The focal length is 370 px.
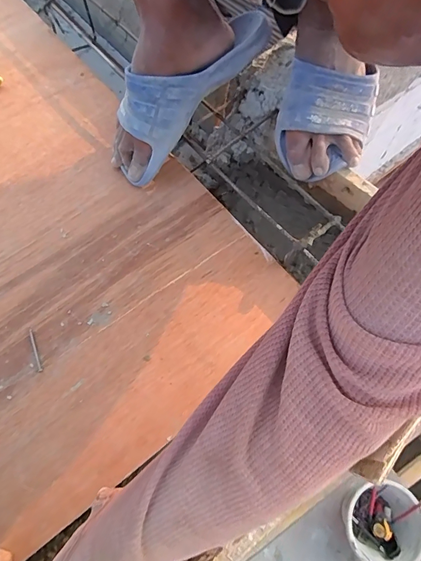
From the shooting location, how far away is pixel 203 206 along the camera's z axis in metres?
0.502

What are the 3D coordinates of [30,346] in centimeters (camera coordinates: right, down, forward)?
(-21.0, 7.7, 42.4)

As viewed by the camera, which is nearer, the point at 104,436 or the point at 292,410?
the point at 292,410

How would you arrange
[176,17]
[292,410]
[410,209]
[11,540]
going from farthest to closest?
[176,17] → [11,540] → [292,410] → [410,209]

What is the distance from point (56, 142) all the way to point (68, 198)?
4.00 inches

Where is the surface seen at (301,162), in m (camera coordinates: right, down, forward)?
(0.111, -0.144, 0.455)

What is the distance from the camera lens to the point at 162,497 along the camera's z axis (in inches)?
8.61

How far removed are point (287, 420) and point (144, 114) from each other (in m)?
0.404

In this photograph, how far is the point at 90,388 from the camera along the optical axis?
0.405 meters

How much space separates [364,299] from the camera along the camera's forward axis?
159 mm

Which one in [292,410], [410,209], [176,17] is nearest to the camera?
[410,209]

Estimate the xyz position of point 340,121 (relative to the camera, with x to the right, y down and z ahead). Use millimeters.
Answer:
(152, -187, 440)

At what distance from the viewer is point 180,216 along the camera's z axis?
0.498 m

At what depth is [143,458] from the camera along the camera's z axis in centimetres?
37.6

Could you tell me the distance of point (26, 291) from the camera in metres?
0.453

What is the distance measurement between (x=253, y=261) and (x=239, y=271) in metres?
0.023

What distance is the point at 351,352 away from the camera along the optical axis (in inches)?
6.57

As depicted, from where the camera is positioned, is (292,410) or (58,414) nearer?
(292,410)

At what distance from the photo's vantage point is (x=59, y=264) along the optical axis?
1.537 ft

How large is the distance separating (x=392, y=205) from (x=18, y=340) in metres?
0.416

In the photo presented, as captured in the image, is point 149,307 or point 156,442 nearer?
point 156,442

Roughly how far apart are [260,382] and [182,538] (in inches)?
4.35
